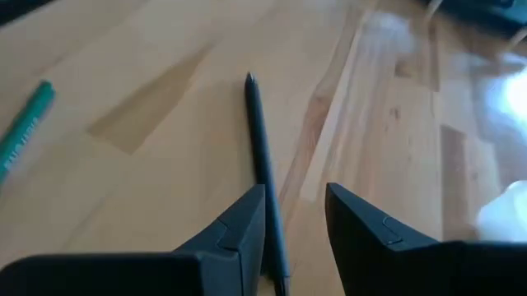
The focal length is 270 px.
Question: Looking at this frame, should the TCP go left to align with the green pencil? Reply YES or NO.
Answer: YES

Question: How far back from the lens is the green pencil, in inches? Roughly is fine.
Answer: 5 in

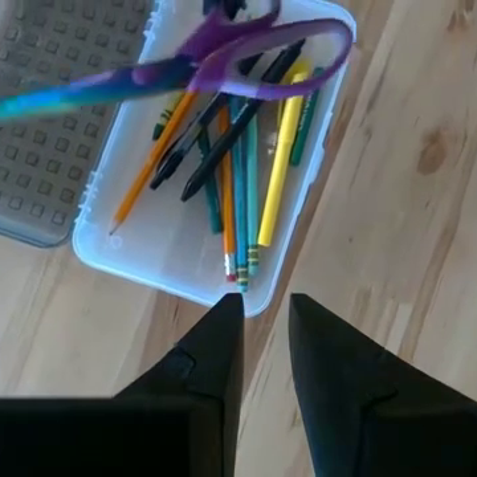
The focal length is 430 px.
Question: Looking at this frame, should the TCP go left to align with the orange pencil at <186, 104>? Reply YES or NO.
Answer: YES

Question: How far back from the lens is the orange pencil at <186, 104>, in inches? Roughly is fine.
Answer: 12 in

